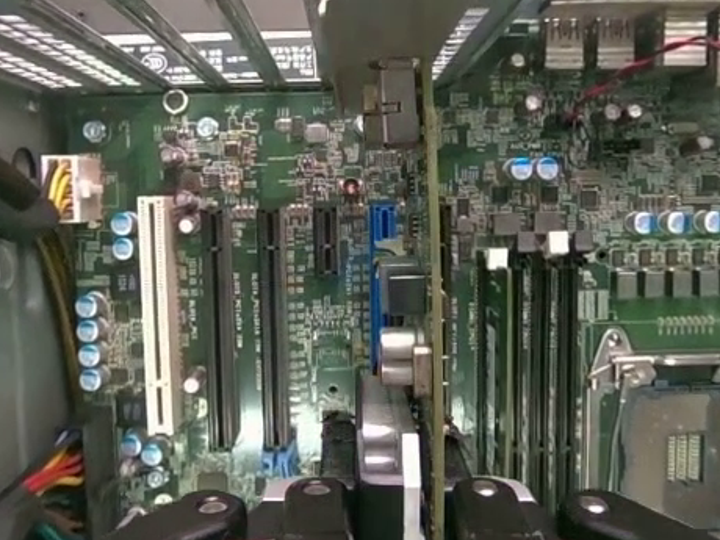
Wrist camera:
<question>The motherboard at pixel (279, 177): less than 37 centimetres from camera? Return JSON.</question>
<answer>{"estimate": true}</answer>
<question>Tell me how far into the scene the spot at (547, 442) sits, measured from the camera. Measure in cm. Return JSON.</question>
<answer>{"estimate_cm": 23.8}</answer>
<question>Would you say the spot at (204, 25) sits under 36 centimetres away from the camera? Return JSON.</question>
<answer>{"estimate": true}</answer>
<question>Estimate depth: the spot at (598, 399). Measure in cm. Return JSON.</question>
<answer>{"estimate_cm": 23.6}</answer>
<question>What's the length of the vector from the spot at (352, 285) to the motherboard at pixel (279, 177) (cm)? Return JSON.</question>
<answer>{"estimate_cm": 4.8}</answer>
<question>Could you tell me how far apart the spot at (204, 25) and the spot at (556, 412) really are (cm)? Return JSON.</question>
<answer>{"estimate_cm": 18.4}</answer>
